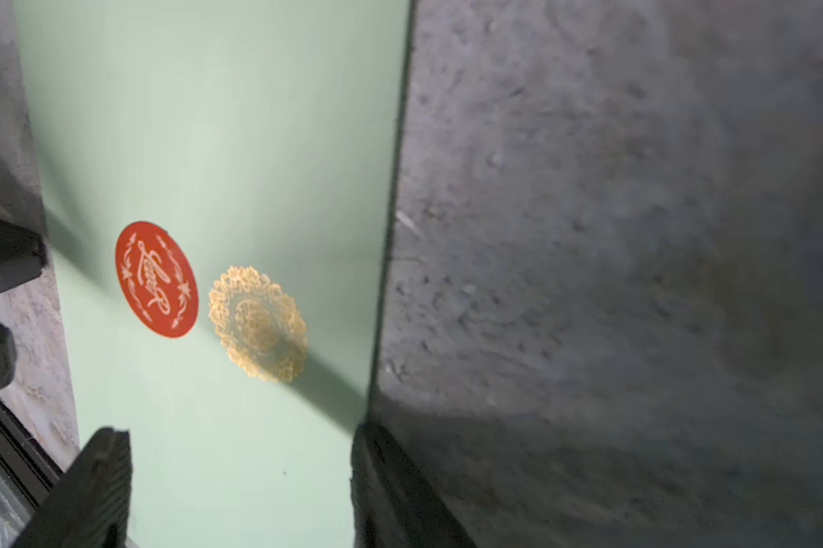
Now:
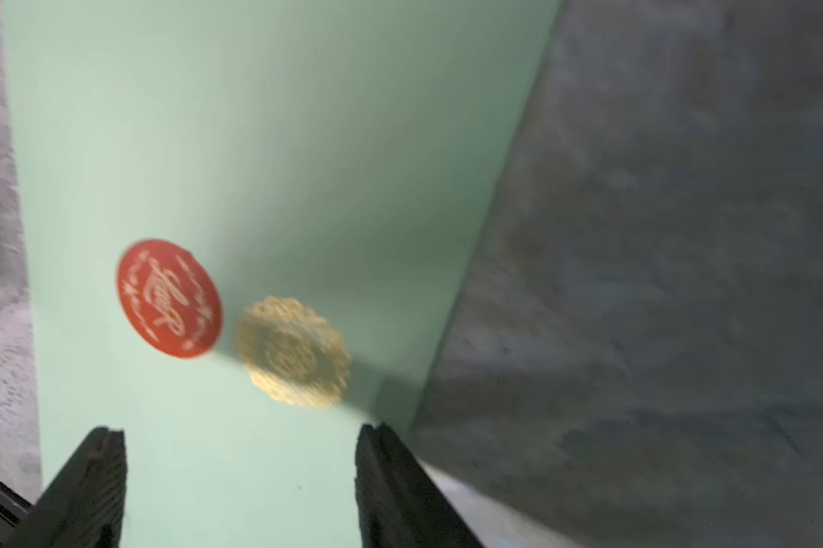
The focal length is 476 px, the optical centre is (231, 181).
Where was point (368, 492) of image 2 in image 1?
on the gripper
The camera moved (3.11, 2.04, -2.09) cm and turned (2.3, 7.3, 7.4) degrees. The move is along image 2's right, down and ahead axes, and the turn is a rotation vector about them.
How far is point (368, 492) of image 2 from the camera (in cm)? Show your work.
Match in image 1: it moves with the camera, so can't triangulate
Depth by eye ≈ 9.4 cm
